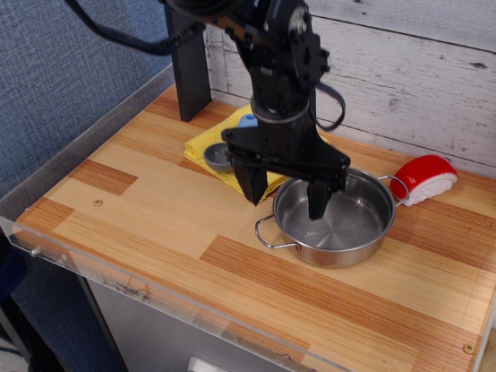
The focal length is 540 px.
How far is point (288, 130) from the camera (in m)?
0.38
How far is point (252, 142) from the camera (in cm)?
41.3
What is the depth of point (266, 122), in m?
0.36
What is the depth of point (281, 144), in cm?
39.1
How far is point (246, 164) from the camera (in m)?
0.42
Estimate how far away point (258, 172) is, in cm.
44.7
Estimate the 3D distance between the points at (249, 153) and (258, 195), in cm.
4.7
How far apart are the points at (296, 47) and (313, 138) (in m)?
0.10
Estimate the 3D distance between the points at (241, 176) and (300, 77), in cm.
11.9
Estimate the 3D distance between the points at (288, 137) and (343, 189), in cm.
6.3
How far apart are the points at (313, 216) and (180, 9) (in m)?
0.22
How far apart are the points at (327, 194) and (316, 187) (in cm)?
1.1
